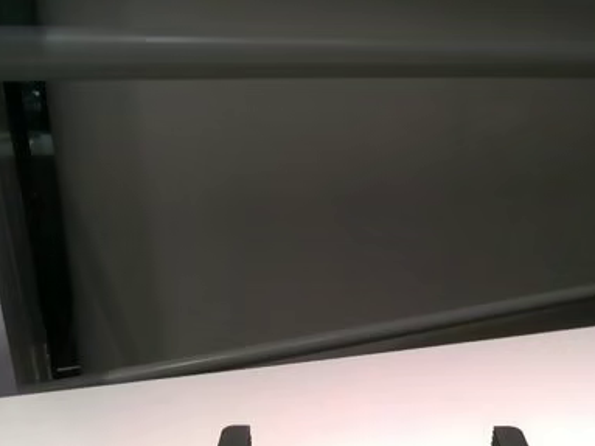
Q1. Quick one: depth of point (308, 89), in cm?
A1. 88 cm

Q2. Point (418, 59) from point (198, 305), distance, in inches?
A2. 18 in

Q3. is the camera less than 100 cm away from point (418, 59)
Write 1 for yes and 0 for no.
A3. 1

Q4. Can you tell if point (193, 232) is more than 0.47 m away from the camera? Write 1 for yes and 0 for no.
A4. 1

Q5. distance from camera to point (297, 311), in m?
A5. 0.95 m

